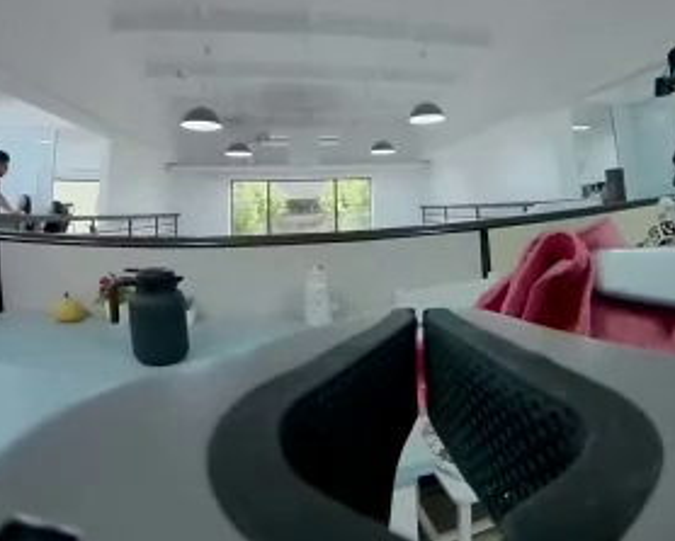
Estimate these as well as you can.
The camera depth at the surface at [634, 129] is 3.94 m.
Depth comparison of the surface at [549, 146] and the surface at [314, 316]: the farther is the surface at [549, 146].
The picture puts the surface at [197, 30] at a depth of 4.07 m.
